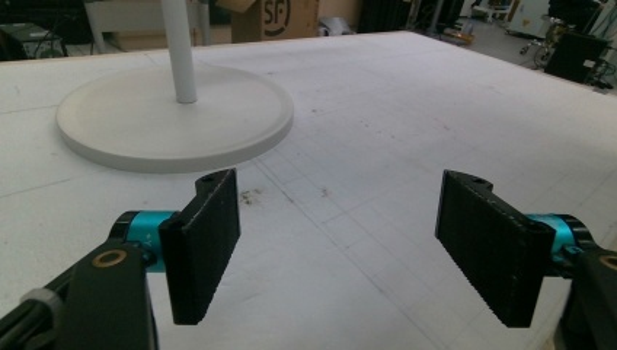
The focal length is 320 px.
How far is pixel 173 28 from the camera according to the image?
0.26 metres

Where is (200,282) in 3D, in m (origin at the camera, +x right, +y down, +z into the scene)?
(-0.026, 0.026, 0.076)

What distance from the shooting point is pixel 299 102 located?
13.94 inches

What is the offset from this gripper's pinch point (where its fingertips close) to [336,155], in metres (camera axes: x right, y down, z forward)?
(0.015, -0.023, 0.162)

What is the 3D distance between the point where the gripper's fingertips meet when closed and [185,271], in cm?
5.8

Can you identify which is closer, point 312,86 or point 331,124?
point 331,124

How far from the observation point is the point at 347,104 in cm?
36.6

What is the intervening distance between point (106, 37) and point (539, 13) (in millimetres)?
4534

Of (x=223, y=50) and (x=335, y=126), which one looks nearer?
(x=335, y=126)

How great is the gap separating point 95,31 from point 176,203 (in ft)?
6.16

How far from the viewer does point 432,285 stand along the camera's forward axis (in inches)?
6.96

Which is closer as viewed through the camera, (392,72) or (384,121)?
(384,121)

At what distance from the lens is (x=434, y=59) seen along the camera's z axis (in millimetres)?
577

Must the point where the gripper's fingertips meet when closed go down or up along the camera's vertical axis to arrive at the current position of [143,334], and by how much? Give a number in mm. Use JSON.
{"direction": "down", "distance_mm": 17}

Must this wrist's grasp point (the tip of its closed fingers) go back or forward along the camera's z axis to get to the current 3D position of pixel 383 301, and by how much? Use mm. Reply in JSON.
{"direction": "forward", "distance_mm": 53}

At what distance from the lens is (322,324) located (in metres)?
0.15

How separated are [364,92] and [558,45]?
3.04 metres

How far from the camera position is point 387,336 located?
0.15m

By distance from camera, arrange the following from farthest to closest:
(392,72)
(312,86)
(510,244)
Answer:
(392,72)
(312,86)
(510,244)

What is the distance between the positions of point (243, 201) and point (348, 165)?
0.314 ft

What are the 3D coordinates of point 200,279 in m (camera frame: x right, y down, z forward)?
(-0.026, 0.025, 0.076)

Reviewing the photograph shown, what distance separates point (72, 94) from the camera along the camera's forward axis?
0.965ft

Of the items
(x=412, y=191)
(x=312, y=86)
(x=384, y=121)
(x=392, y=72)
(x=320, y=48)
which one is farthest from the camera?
(x=320, y=48)

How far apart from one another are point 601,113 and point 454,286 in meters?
0.46

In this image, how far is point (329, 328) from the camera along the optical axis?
0.15 metres

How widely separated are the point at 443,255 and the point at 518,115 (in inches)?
11.94

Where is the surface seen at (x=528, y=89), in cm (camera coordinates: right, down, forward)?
(35.4, -13.4, 49.8)
